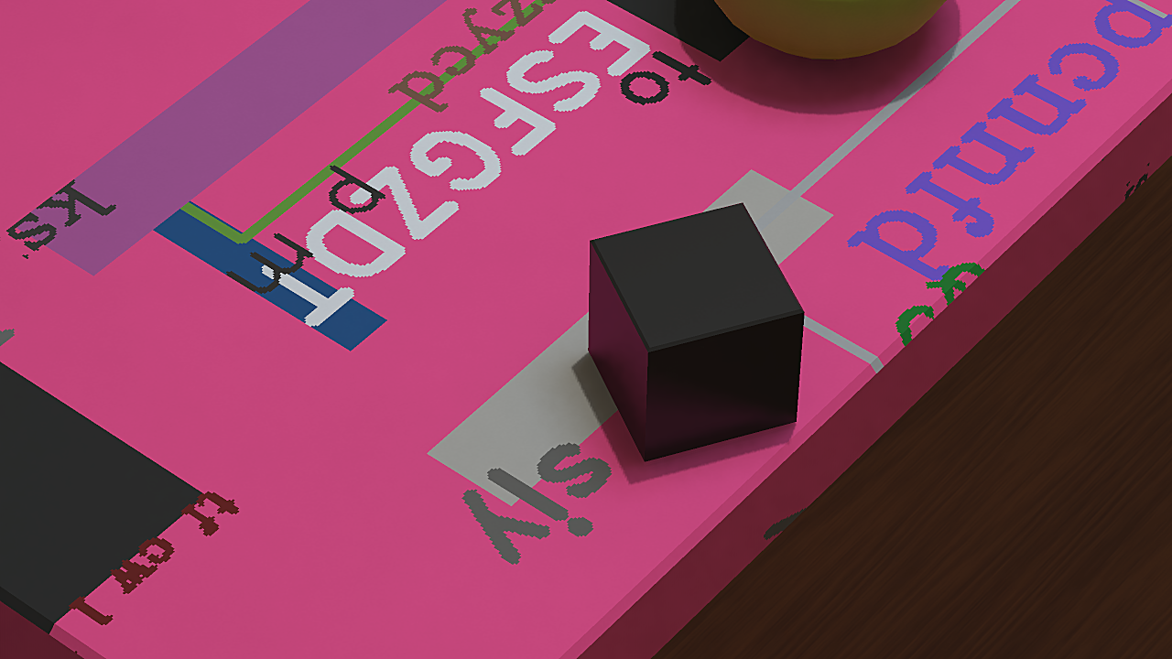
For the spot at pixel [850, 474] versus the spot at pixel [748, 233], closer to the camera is the spot at pixel [748, 233].
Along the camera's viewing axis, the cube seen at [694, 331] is 34 in out.
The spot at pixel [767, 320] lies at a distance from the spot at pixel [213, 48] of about 8 in.
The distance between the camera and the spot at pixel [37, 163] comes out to 38 in.
